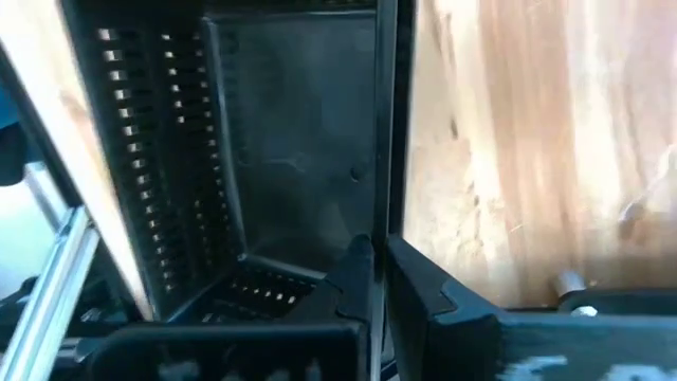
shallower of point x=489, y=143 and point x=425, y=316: point x=425, y=316
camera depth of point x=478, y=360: 44 mm
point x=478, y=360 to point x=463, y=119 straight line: 150 mm
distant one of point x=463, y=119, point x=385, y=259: point x=463, y=119
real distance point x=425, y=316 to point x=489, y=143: 138 mm
